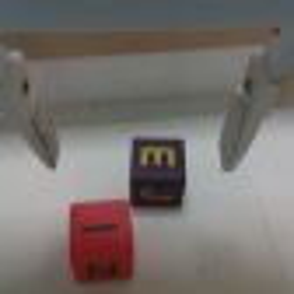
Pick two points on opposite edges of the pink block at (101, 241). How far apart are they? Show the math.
Real size: about 3.0 cm
Opposite edges: (71, 241), (131, 241)
Size in the image = 131 - 71 = 60 px
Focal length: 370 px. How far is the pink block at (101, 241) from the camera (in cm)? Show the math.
Distance = focal length * real size / size in the image = 370 * 3.0 / 60 = 18.5 cm
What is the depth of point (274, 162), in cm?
27.1
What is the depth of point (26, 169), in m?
0.261
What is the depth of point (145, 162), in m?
0.228
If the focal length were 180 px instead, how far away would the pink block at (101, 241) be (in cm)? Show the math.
Distance = focal length * real size / size in the image = 180 * 3.0 / 60 = 9.0 cm
